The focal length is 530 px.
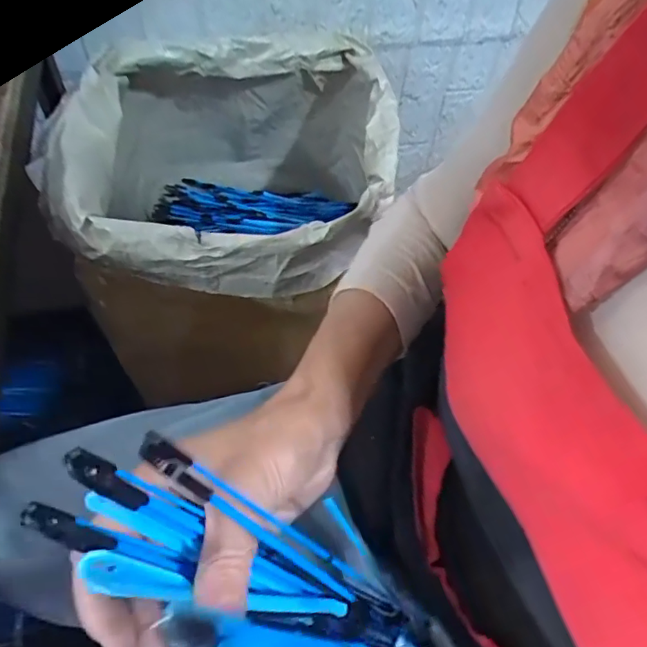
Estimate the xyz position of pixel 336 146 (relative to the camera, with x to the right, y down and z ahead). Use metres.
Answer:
(0.019, -0.260, 0.781)

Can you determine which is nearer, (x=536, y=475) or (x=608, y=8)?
(x=608, y=8)

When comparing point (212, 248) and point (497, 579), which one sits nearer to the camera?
point (497, 579)

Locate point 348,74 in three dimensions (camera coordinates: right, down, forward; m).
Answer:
(0.032, -0.319, 0.682)

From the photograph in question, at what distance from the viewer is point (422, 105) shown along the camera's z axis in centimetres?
84.6

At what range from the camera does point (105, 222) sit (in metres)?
0.43

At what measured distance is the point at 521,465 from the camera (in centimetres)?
22.0

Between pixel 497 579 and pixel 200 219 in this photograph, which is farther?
pixel 200 219

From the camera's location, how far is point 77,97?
522 millimetres

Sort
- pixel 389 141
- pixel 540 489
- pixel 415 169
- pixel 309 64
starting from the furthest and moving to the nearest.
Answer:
pixel 415 169 → pixel 309 64 → pixel 389 141 → pixel 540 489

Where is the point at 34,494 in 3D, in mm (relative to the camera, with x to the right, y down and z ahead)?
(-191, 113, 351)

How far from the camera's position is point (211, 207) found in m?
0.76

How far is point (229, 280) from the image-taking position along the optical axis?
0.48m

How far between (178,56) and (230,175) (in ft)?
0.80

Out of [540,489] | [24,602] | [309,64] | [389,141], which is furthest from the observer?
[309,64]

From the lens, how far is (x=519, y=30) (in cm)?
79.6

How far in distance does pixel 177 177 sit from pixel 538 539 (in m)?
0.71

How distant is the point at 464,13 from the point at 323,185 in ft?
1.04

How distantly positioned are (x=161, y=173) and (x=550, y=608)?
0.72 metres

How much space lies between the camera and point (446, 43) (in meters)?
0.78

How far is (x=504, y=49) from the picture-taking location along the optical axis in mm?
804

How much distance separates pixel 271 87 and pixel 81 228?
1.072 ft

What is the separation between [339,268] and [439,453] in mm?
221
